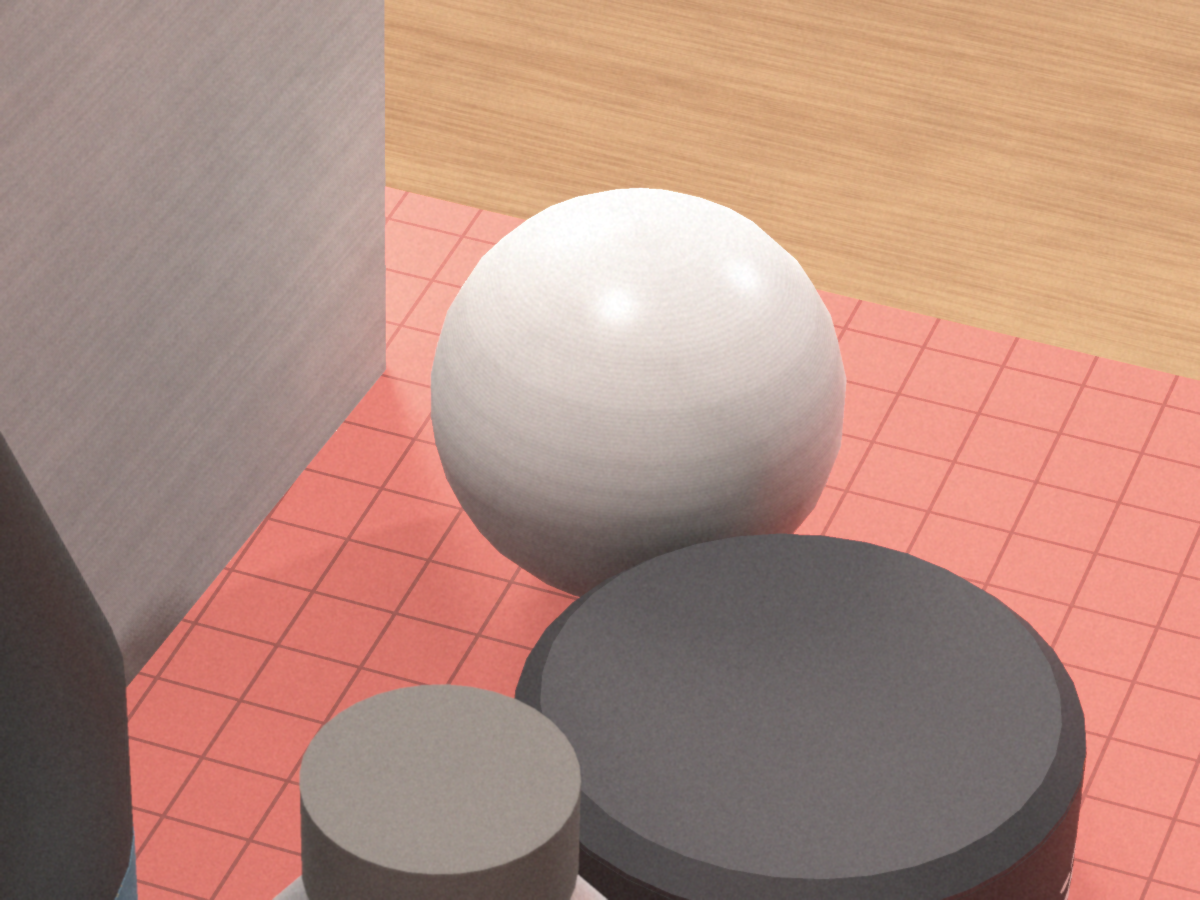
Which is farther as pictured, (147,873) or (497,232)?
(497,232)

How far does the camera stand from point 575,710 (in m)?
0.678

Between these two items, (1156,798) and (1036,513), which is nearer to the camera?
(1156,798)

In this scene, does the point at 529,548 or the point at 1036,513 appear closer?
the point at 529,548

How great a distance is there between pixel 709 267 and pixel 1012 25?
1629mm

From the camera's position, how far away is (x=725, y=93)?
226.9 cm

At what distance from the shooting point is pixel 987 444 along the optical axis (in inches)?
30.99

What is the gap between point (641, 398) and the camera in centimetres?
70.7

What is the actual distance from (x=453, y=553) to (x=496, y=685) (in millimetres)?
34

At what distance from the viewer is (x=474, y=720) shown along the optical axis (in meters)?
0.499

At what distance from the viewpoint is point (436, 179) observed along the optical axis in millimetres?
2205

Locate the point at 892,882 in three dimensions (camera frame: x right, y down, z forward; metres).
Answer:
(0.041, 0.061, 0.653)

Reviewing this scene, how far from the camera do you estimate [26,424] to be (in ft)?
2.203

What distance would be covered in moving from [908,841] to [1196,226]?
1559mm

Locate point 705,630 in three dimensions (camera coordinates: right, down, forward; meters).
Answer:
(0.016, 0.027, 0.693)

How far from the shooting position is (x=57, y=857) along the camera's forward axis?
1.682ft

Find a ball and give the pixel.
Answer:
(634, 386)

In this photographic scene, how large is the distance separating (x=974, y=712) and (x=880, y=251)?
1495mm
